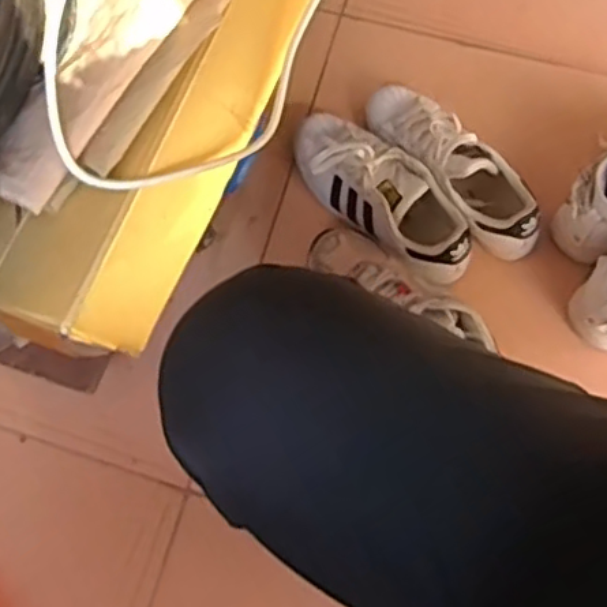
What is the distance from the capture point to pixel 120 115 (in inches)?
24.32

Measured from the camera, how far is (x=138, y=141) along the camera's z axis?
0.619 m

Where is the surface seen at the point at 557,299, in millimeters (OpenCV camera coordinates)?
(280, -11, 883)

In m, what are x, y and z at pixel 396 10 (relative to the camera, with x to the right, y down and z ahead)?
(0.121, -0.384, 0.969)

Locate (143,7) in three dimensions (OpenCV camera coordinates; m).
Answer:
(-0.130, -0.241, 0.599)

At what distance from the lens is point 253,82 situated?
67.5cm

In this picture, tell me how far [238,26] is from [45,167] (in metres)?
0.211

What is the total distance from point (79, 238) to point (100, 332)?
0.247ft

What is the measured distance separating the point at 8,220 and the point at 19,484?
35.2cm

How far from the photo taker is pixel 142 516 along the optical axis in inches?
34.03

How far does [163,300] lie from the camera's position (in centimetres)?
65.6

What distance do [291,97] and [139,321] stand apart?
42.1 cm

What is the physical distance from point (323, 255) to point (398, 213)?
0.308 ft

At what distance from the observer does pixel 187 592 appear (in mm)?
854

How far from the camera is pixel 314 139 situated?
34.49 inches

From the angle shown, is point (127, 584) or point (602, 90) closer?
point (127, 584)

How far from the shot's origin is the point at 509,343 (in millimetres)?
901

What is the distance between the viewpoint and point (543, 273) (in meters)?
0.889

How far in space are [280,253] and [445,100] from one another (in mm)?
283
